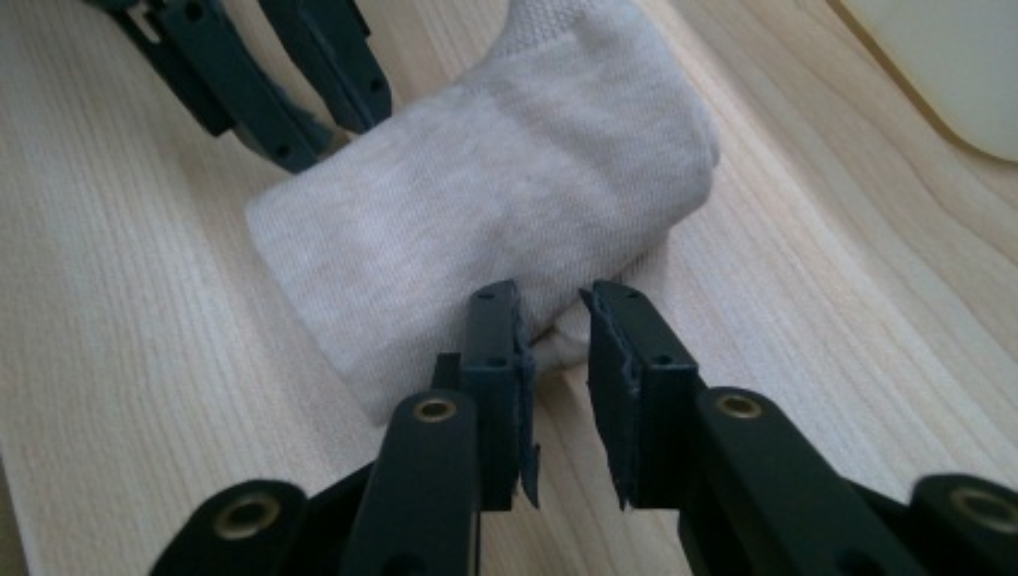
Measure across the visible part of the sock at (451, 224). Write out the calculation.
Physical size: about 8.2 cm
Edge pixels: (313, 331), (670, 55)
Apparent size = sqrt((670 - 313)^2 + (331 - 55)^2) = 451 px
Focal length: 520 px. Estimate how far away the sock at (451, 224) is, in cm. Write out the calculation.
Distance from the camera = focal length * physical size / apparent size = 520 * 8.2 / 451 = 9.5 cm
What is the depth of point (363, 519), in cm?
4.9
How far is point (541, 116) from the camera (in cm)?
9.9
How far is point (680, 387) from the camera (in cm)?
6.8
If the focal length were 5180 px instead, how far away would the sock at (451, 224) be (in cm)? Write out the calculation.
Distance from the camera = focal length * physical size / apparent size = 5180 * 8.2 / 451 = 94.2 cm
